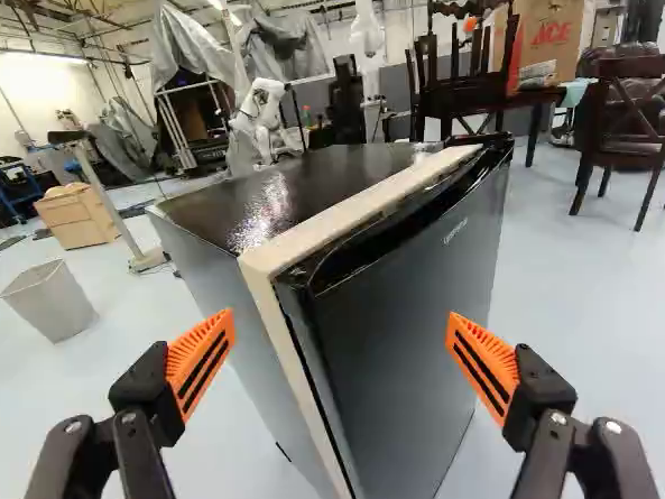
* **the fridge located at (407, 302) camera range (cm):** 29.1
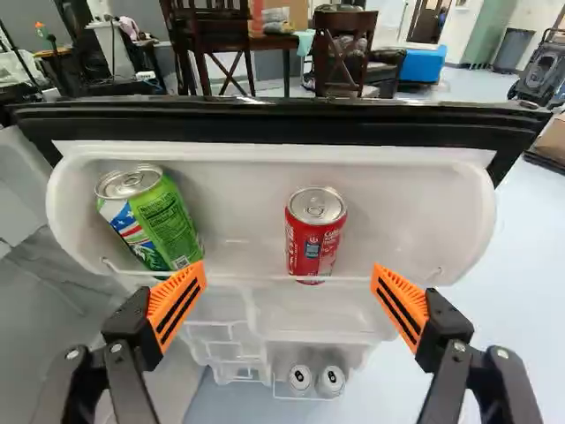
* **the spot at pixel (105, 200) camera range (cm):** 17.0
